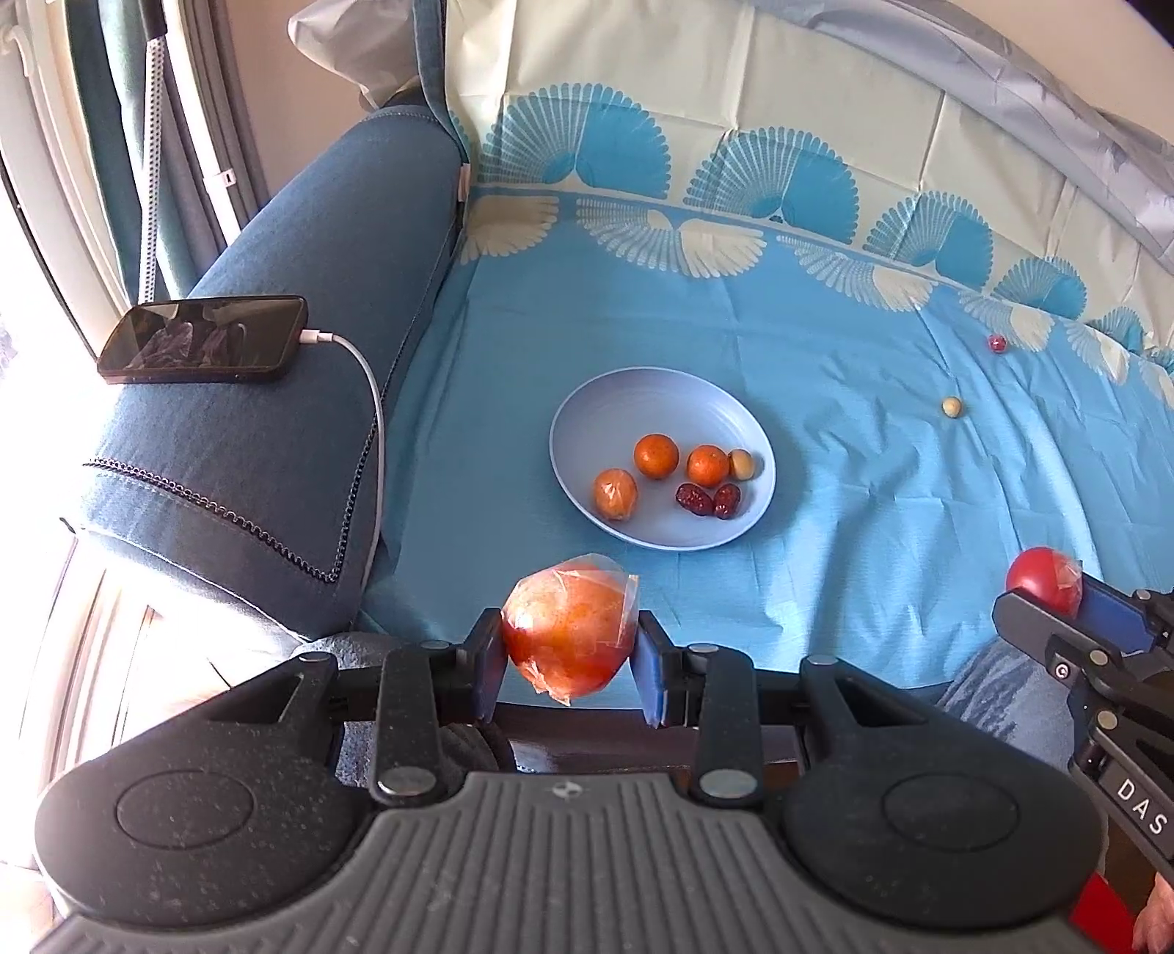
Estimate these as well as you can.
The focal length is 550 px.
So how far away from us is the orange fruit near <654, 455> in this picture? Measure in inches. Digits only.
17.5
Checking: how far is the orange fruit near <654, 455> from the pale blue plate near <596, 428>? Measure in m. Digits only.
0.062
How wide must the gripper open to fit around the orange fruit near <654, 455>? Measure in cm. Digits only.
3.8
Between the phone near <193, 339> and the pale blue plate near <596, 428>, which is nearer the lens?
phone
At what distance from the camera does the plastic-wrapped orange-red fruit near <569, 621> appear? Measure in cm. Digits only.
13.4
